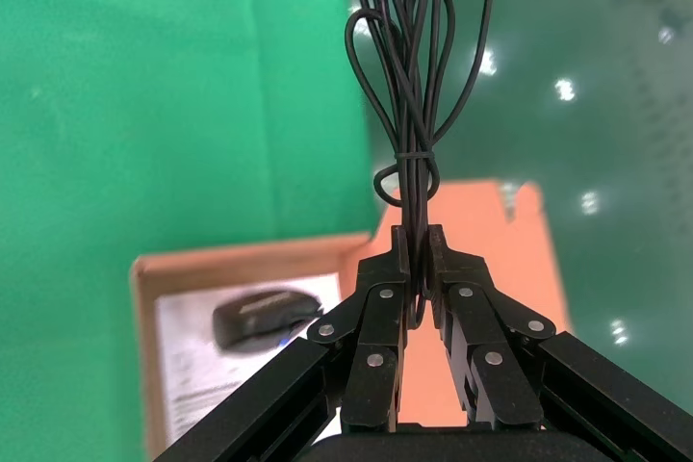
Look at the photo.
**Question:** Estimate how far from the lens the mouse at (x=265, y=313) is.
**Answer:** ~0.329 m

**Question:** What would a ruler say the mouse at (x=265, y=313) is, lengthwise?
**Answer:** ~0.085 m

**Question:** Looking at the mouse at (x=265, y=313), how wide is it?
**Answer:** ~0.036 m

